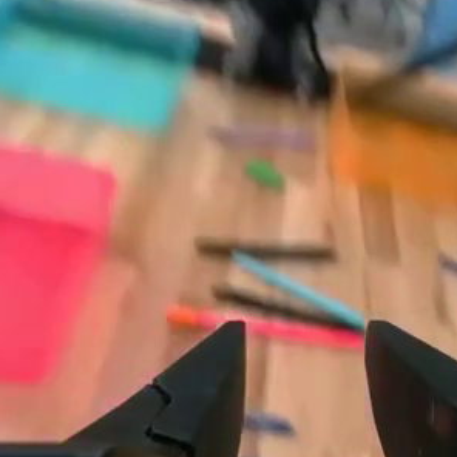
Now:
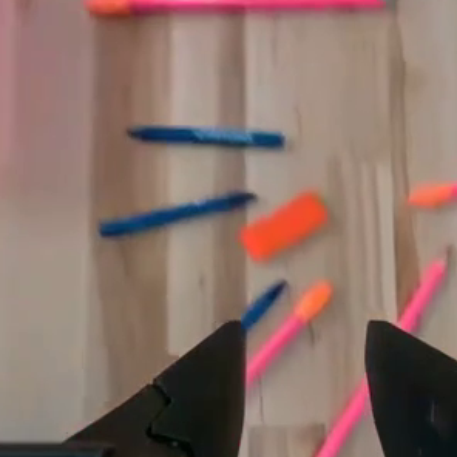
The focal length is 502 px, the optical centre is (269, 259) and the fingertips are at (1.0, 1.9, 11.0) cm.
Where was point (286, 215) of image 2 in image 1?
out of view
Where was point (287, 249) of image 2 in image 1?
out of view
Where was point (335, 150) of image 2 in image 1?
[329, 442]
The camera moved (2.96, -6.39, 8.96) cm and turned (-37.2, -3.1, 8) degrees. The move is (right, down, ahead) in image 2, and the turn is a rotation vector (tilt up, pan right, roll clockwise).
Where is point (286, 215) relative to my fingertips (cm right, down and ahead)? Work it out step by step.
Same point in image 1: out of view, so can't triangulate
Depth by eye ≈ 29.1 cm
Right of the camera = (x − centre x) × depth ÷ focal length = (286 − 269) × 29.1 ÷ 502 = 1.0 cm
Down from the camera = (y − centre y) × depth ÷ focal length = (215 − 259) × 29.1 ÷ 502 = -2.6 cm
Offset = (right, down, depth) − fingertips = (1.0, -2.6, 29.1) − (1.0, 1.9, 11.0) = (0.0, -4.5, 18.1) cm
Between the fingers? no
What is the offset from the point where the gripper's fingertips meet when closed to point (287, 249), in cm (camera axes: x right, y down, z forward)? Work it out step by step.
Same point in image 1: out of view, so can't triangulate
Depth by eye ≈ 29.1 cm
Right of the camera = (x − centre x) × depth ÷ focal length = (287 − 269) × 29.1 ÷ 502 = 1.0 cm
Down from the camera = (y − centre y) × depth ÷ focal length = (249 − 259) × 29.1 ÷ 502 = -0.6 cm
Offset = (right, down, depth) − fingertips = (1.0, -0.6, 29.1) − (1.0, 1.9, 11.0) = (0.0, -2.5, 18.1) cm
Between the fingers? no
